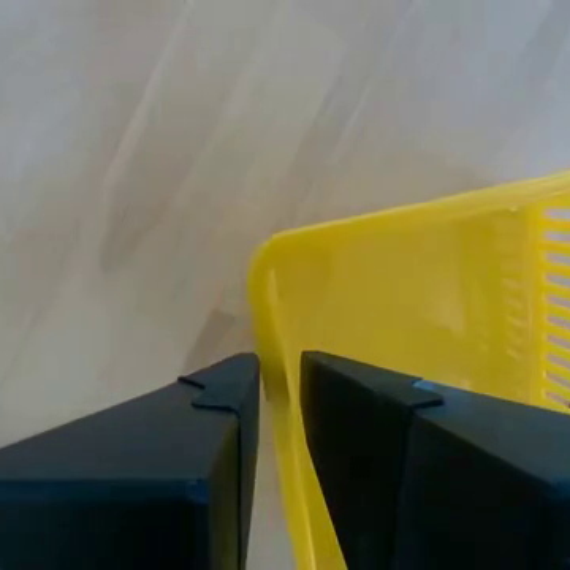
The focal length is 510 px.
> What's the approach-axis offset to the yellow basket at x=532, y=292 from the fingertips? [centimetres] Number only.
9.3
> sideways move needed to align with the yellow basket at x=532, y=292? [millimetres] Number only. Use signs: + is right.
111
